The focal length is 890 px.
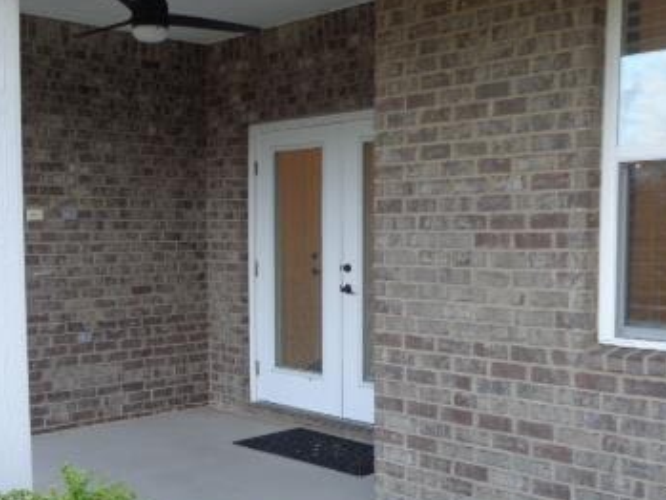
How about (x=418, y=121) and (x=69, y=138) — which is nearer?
(x=418, y=121)

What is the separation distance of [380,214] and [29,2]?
9.89ft

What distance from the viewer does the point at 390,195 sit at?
444 centimetres

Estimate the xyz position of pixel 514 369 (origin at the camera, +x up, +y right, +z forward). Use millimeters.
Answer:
(-524, 792, 3908)

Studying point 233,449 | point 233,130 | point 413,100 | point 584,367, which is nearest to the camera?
point 584,367

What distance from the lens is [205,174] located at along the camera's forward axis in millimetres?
7202

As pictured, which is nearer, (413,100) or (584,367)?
(584,367)

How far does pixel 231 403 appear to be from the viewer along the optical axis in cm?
703

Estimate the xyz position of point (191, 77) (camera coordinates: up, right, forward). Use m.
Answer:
(1.37, -1.13, 7.15)

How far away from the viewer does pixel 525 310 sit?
3879 millimetres

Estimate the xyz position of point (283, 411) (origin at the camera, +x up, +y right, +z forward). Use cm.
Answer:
(-121, -37, 662)

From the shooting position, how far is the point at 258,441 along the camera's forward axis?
598cm

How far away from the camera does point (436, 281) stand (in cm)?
423

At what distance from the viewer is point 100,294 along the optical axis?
21.5 feet

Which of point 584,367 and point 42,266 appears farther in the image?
point 42,266

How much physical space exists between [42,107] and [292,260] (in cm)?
209

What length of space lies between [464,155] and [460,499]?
5.18 feet

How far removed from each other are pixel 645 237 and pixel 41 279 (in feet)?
13.8

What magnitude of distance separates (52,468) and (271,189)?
104 inches

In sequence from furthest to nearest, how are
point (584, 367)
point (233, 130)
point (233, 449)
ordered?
point (233, 130) > point (233, 449) > point (584, 367)

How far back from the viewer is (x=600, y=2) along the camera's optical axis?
12.2 ft

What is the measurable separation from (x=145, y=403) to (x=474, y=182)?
147 inches

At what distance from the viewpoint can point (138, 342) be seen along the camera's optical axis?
22.1ft
